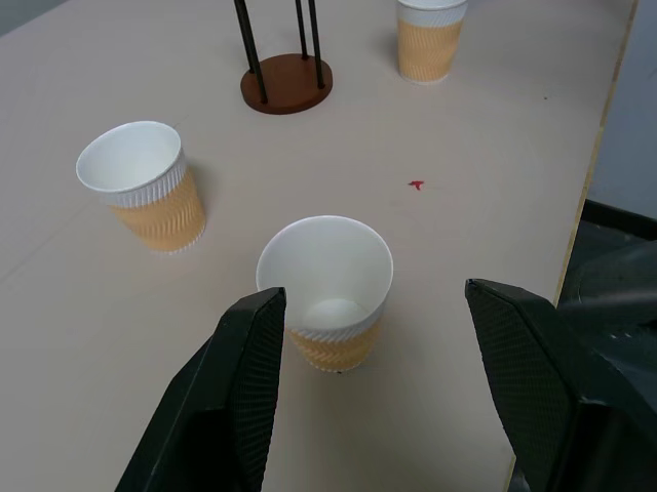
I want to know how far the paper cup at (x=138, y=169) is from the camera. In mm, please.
approx. 292 mm
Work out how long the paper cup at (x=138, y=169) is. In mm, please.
approx. 94 mm
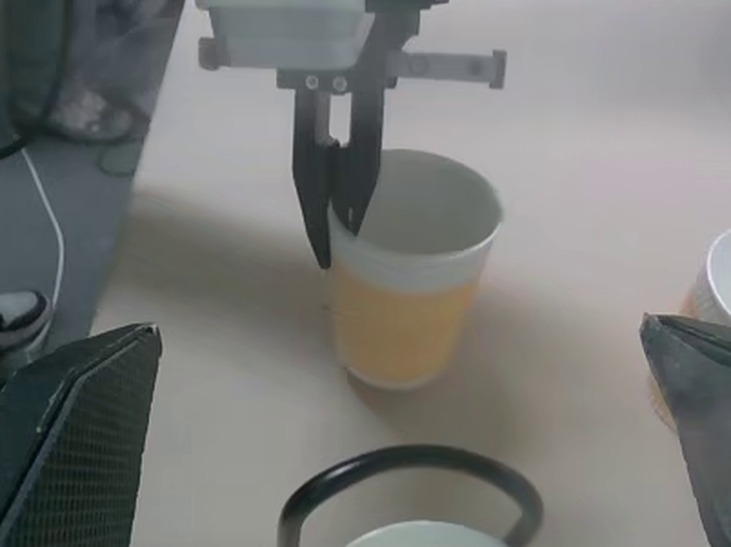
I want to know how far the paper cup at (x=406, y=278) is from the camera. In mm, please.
approx. 279 mm
